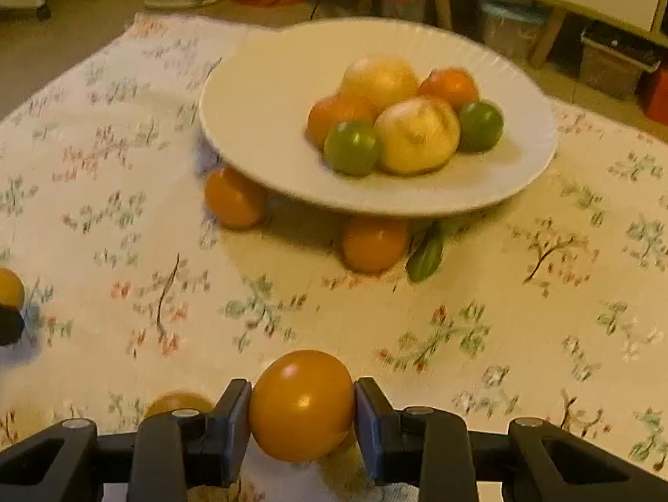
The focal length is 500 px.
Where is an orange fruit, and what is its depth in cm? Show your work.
Position in the image: (303, 405)
Opposite edges: (297, 463), (306, 349)
Size in the image = √((306 - 297)² + (463 - 349)²) = 114 px
True size ≈ 3.3 cm
Depth = focal length · true size / size in the image = 500 · 3.3 / 114 = 14.5 cm
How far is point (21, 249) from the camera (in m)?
0.263
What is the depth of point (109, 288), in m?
0.244
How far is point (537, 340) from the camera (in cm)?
20.9
